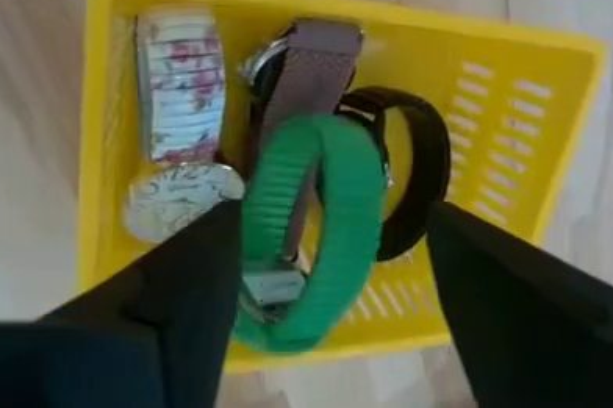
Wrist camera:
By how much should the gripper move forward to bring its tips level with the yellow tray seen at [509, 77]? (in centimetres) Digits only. 8.4
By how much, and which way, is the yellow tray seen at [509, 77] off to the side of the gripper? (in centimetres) 6.9 right
